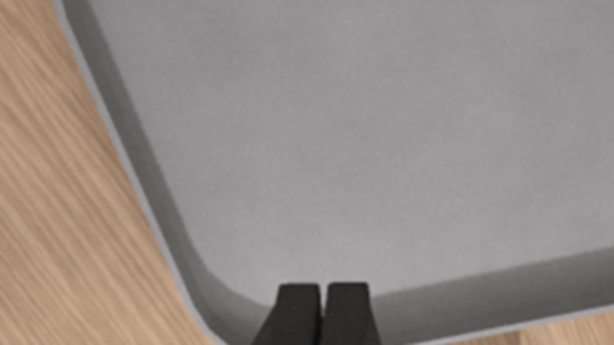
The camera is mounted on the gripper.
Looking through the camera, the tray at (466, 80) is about 296 millimetres away.
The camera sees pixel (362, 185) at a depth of 319 millimetres.
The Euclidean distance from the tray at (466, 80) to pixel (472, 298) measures 99 millimetres.
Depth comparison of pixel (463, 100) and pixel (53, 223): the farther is pixel (53, 223).
